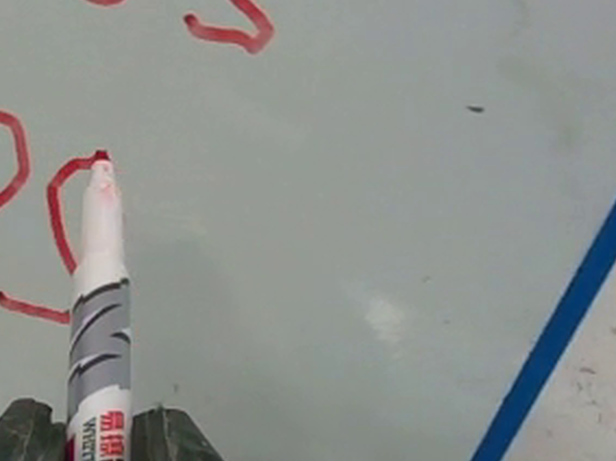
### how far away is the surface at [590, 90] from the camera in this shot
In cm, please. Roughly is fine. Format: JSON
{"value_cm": 20}

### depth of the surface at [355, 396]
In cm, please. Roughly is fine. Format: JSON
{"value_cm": 23}

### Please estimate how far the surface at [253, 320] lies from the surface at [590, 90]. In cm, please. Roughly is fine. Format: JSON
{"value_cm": 9}

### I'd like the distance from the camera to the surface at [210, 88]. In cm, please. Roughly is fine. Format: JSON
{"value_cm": 21}

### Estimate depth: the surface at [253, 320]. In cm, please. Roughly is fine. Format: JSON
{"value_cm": 23}

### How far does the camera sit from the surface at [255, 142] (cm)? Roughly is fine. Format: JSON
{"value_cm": 22}

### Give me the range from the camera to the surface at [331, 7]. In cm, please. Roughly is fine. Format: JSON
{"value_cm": 20}

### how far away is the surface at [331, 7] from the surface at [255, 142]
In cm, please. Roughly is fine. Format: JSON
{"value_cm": 3}

